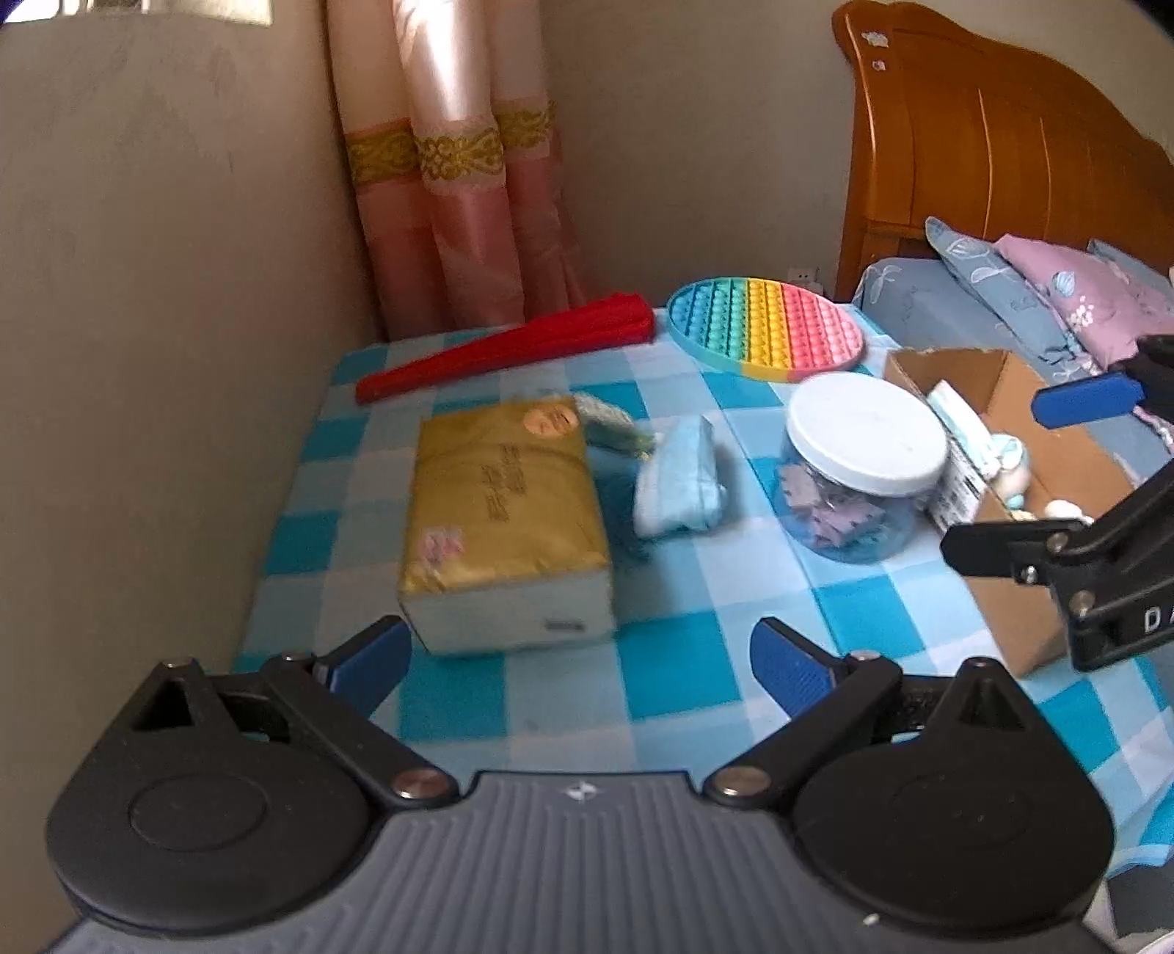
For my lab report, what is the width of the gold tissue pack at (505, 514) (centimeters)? 9.4cm
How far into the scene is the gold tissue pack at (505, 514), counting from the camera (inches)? 10.0in
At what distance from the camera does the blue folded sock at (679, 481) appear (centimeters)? 31.1cm
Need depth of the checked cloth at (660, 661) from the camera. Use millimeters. 261mm
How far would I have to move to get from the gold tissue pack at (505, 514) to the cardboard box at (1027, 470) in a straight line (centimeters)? 34.0cm
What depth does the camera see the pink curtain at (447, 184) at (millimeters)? 475mm
